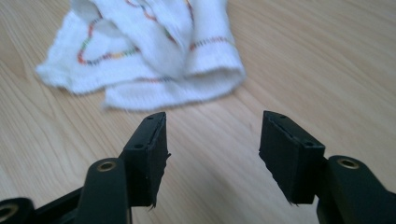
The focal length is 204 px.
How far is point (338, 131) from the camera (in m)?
0.157
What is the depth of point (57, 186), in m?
0.124
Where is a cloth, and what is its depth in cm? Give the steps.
Location: (154, 56)
Endpoints: (47, 55), (238, 55)
Span in the image = 238 - 47 = 191 px
Real span ≈ 16.5 cm
Distance = focal length * real span / span in the image = 204 * 16.5 / 191 = 17.6 cm
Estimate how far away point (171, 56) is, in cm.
16.7
